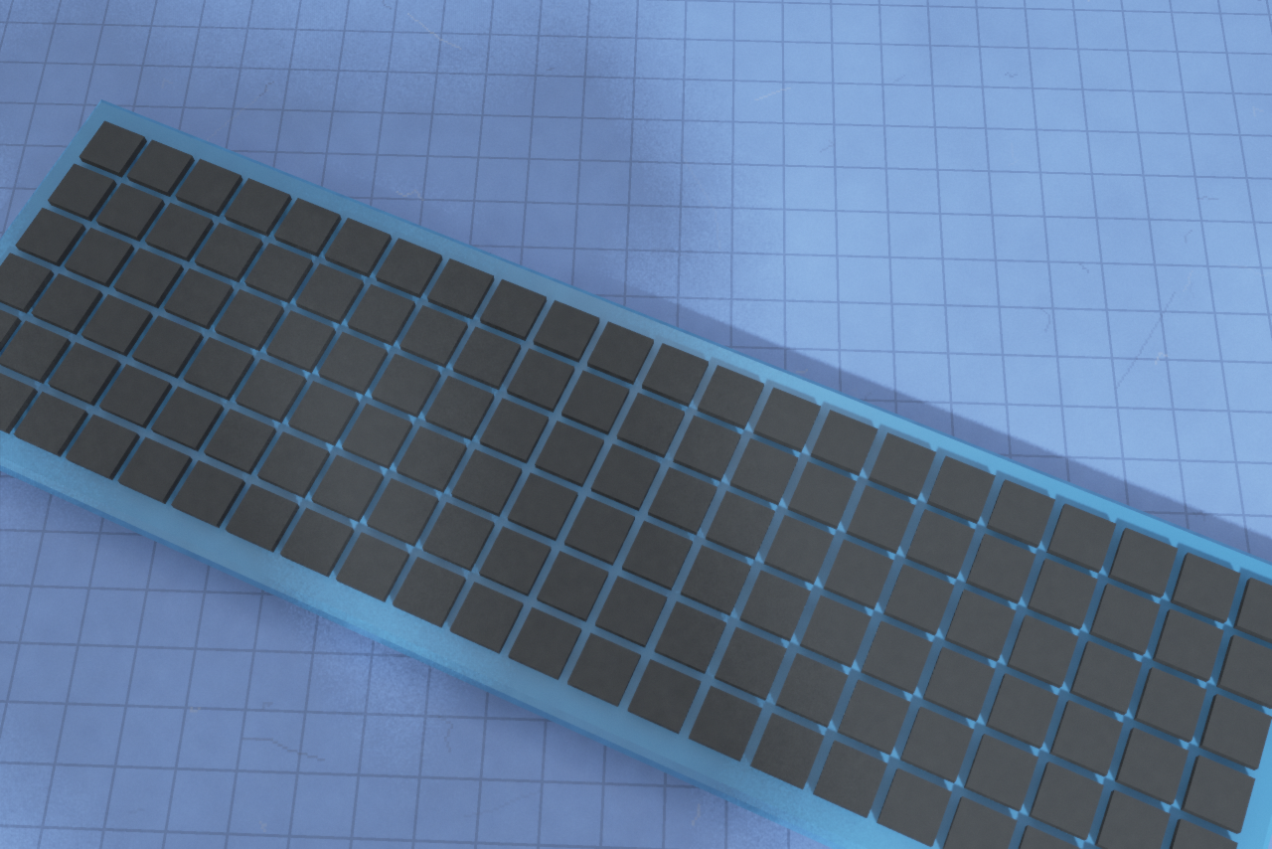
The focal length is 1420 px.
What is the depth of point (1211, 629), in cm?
41.3
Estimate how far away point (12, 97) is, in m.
0.511
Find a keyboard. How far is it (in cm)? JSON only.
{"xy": [624, 518], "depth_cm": 42.8}
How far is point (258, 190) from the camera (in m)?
0.475
